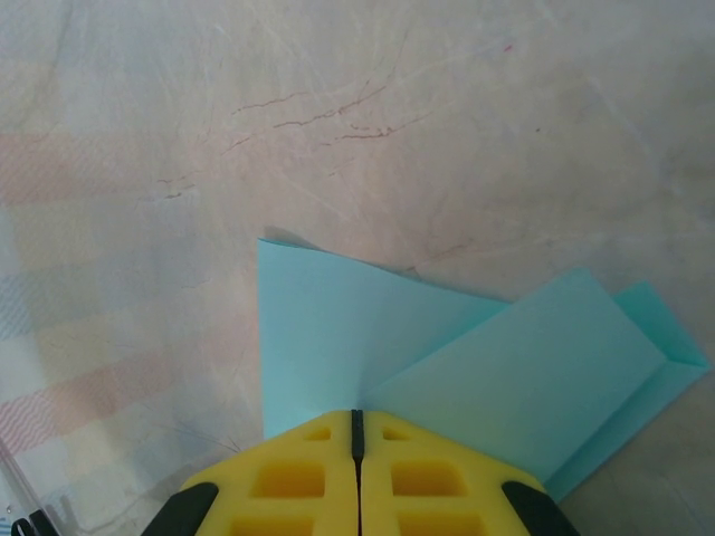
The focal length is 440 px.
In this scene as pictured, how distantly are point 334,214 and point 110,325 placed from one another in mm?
144

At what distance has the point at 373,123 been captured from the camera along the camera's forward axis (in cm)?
7.5

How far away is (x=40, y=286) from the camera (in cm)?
24.4

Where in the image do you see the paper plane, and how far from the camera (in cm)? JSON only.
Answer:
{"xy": [336, 336], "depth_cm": 9.3}

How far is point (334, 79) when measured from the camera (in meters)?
0.08

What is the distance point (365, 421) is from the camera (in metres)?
0.08

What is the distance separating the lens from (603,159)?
0.178 feet

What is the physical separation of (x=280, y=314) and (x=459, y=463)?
0.05 m

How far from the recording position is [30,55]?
173 millimetres

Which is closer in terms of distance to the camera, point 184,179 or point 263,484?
point 263,484

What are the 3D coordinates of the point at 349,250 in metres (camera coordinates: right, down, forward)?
(-0.001, -0.004, 0.086)

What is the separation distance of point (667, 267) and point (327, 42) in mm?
63

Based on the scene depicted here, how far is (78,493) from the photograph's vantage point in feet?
1.00

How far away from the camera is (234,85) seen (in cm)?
9.7

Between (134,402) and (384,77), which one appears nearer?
(384,77)

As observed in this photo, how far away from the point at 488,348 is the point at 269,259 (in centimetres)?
5.4

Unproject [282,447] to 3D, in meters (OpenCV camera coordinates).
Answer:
(-0.012, 0.030, 0.074)

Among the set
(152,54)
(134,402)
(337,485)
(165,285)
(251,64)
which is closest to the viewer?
(337,485)
